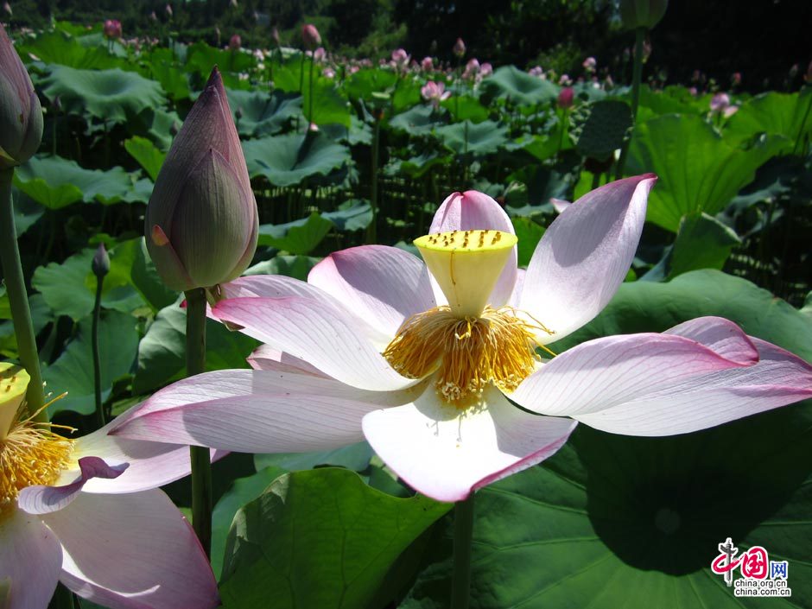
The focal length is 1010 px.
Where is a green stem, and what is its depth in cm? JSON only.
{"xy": [199, 451], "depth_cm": 41.2}
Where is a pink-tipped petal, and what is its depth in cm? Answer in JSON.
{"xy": [258, 411], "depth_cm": 37.9}
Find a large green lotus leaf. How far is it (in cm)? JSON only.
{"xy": [319, 542], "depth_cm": 45.8}
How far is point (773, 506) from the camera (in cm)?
54.6
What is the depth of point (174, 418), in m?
0.37
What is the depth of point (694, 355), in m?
0.38
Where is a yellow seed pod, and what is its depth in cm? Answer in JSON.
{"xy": [466, 265], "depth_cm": 47.1}
